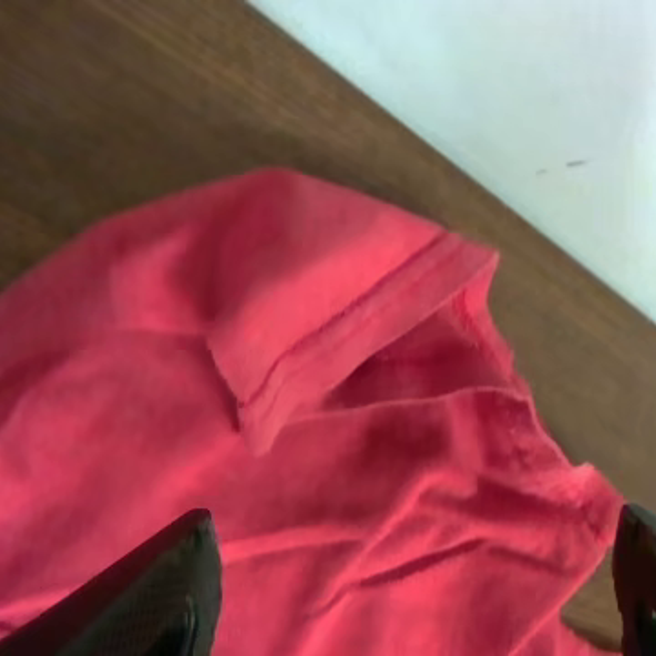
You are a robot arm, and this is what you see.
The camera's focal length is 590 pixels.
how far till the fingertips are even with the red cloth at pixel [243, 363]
~4.4 cm.
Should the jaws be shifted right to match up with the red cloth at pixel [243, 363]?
Nope.
